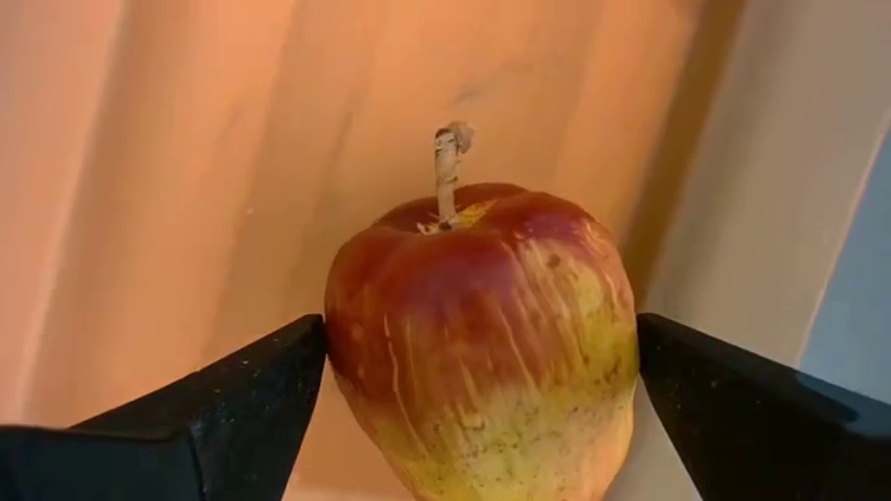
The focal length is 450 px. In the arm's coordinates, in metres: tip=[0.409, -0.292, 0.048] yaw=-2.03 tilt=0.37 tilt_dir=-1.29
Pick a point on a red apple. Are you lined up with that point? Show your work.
Red apple: pixel (481, 337)
Where the gripper would land: (485, 330)
Offset right in the image ≈ -0.011 m
Offset up in the image ≈ 0.007 m
Image right, in the arm's axes = (cos(yaw), sin(yaw)) = (cos(-2.03), sin(-2.03)) = (-0.443, -0.896)
Image up, in the arm's axes = (-sin(yaw), cos(yaw)) = (0.896, -0.443)
Move = offset right × image right + offset up × image up = -0.011 × (-0.443, -0.896) + 0.007 × (0.896, -0.443) = (0.011, 0.007) m
New position = tip + move = (0.409, -0.292) + (0.011, 0.007) = (0.420, -0.285) m
Distance to move = √(0.011² + 0.007²) = 0.013 m
Lined up (within 0.02 m)? 0.013 < 0.02, so yes
